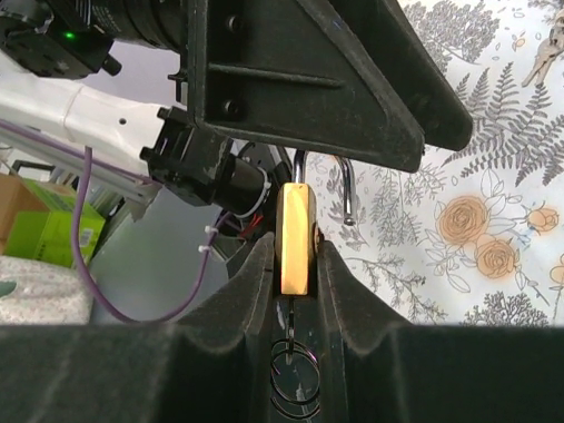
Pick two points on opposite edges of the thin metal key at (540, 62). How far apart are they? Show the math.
Physical size ≈ 4.8 cm
Endpoints: (524, 86), (562, 33)
Size in the image = √((562 − 524)² + (86 − 33)²) = 65 px
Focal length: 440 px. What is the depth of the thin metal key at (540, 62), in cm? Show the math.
Distance from the camera = focal length × physical size ÷ size in the image = 440 × 4.8 ÷ 65 = 32.5 cm
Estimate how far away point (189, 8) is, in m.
0.157
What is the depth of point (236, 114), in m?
0.166
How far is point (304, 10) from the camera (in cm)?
14.3
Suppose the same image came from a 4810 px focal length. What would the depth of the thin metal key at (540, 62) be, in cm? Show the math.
Distance from the camera = focal length × physical size ÷ size in the image = 4810 × 4.8 ÷ 65 = 355.2 cm
